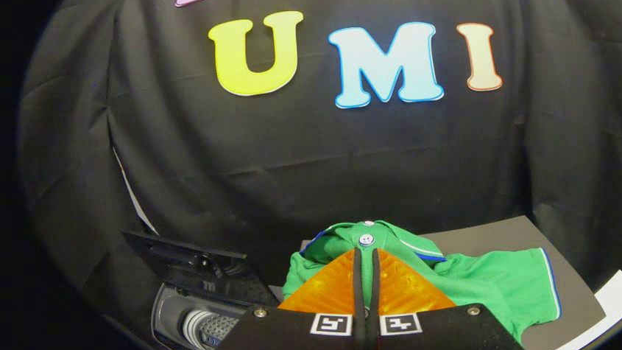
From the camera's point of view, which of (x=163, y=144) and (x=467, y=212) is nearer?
(x=163, y=144)

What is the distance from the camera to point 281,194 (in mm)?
861

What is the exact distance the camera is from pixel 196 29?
0.629 m

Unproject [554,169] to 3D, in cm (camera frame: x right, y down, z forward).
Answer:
(85.6, 1.2, 53.4)

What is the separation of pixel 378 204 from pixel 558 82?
867 mm

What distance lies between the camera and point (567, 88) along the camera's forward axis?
40.1cm

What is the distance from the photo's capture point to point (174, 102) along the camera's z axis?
2.345ft

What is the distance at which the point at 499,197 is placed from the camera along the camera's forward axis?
0.789 m

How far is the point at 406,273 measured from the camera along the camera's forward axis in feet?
0.362

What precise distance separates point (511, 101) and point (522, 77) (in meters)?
0.132

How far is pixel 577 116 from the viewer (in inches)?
15.55

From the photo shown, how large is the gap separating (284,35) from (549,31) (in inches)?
38.49

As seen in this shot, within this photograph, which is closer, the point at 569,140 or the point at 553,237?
the point at 569,140

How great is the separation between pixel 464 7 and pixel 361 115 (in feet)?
1.997

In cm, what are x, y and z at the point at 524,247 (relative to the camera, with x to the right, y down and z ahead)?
(27.9, 13.0, 22.1)

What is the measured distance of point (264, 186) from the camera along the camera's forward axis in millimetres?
851

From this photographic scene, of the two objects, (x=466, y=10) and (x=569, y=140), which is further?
(x=466, y=10)

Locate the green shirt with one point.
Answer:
[497,284]
